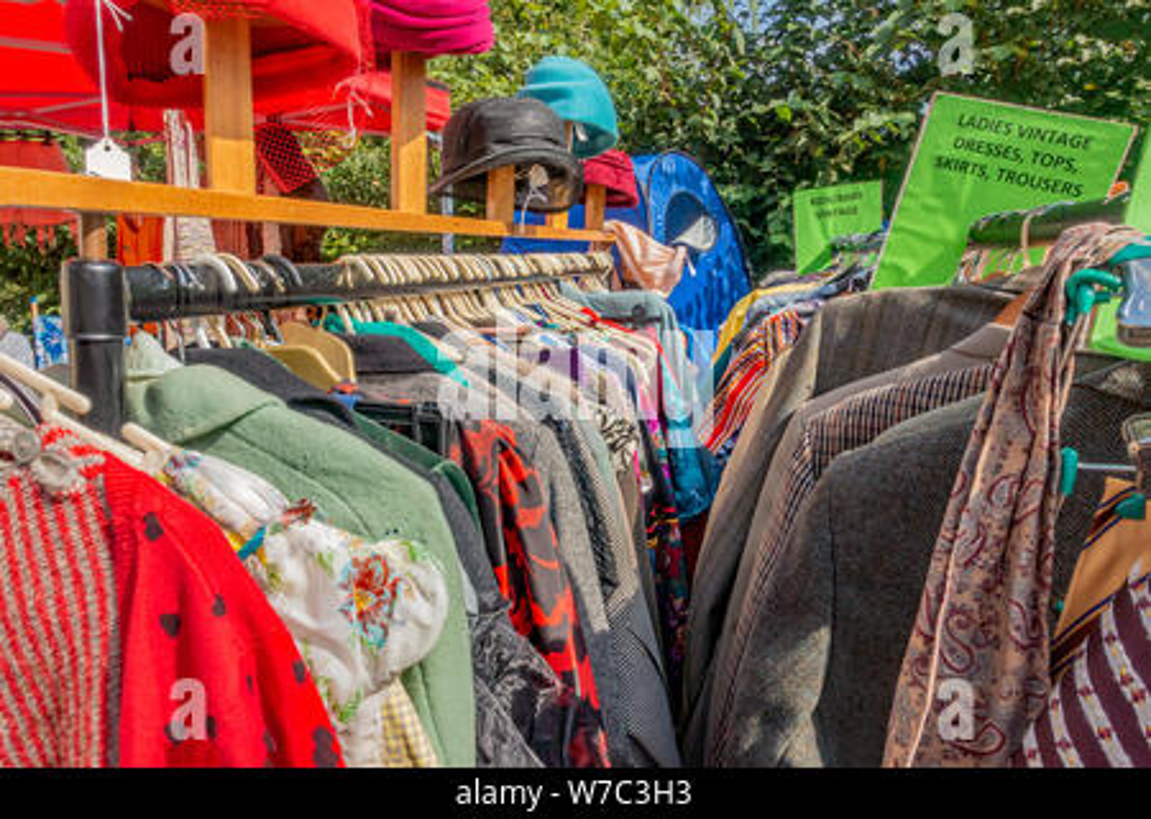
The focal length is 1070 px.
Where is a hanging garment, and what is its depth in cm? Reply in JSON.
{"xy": [781, 395], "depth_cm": 160.8}
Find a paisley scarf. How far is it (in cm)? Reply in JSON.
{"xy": [998, 546], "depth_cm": 100.4}
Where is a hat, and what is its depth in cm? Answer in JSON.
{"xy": [510, 147], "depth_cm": 225.9}
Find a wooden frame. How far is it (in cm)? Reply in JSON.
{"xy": [241, 167], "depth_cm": 154.9}
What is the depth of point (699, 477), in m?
2.097
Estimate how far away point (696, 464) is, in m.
2.114
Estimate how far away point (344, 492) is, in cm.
111.0
